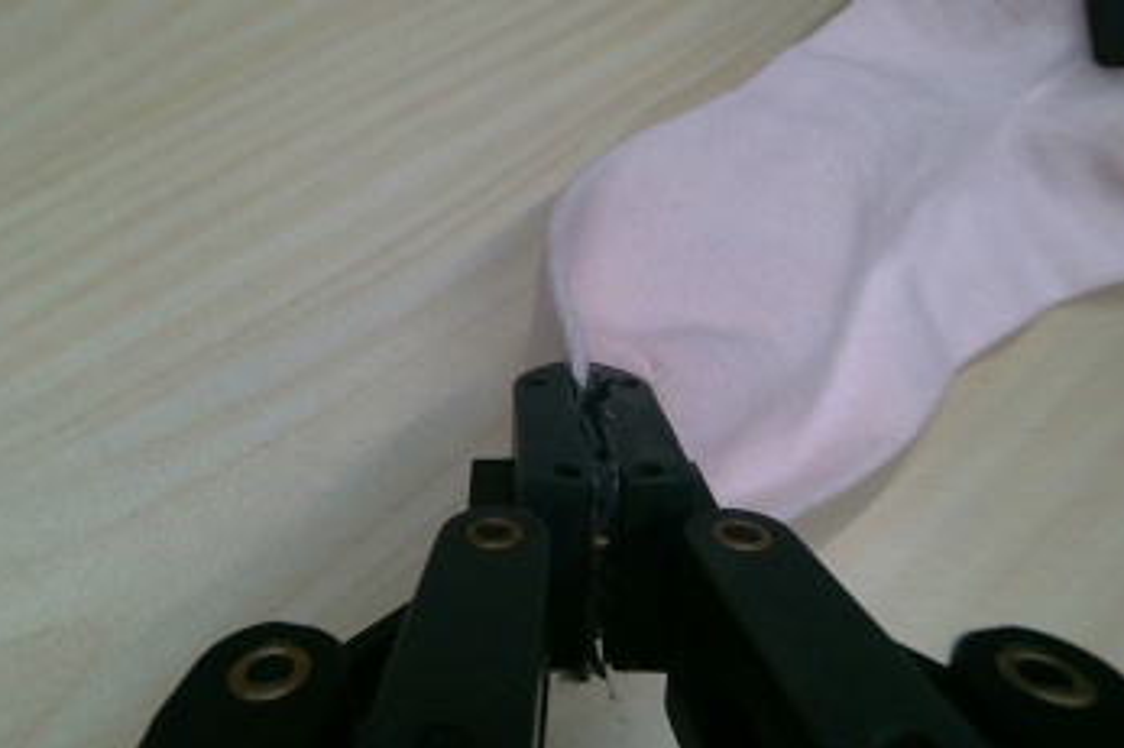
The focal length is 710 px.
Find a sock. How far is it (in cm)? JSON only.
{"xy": [940, 176], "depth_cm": 16.4}
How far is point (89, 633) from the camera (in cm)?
11.5
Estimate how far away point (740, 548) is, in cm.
6.9
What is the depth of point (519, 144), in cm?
16.6
